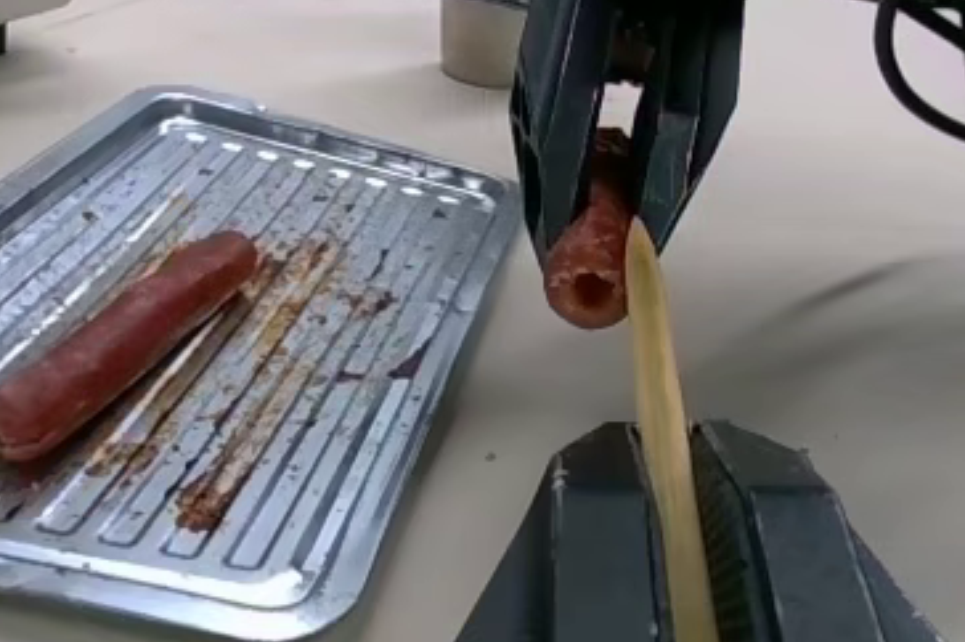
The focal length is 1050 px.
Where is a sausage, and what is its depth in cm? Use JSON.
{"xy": [64, 388], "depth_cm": 22.0}
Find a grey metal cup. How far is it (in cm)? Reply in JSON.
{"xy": [475, 30], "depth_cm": 44.9}
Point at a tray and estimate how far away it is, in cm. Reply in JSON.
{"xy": [224, 508], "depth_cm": 21.5}
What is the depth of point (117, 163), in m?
0.333
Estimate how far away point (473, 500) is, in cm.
23.2
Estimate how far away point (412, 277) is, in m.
0.304
